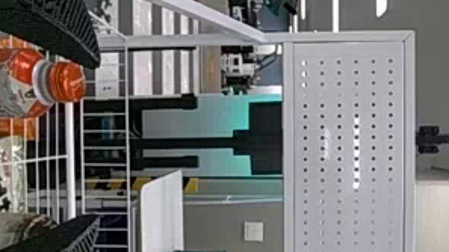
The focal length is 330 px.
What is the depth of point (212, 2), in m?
6.497
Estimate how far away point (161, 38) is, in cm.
51.5
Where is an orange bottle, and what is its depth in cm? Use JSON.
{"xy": [9, 85], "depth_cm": 28.1}
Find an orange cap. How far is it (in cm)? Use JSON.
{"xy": [65, 73], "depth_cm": 29.4}
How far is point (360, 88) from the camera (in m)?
0.480
